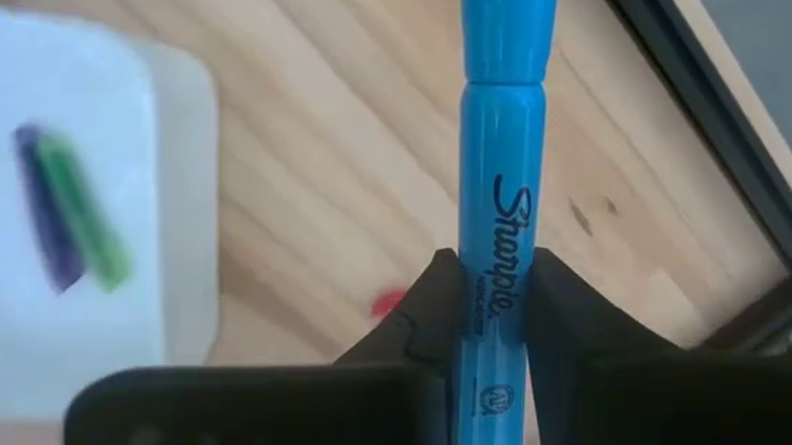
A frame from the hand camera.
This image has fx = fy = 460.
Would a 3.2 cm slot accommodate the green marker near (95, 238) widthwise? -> yes
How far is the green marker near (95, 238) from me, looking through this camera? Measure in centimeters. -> 24.7 cm
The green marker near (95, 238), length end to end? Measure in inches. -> 3.4 in
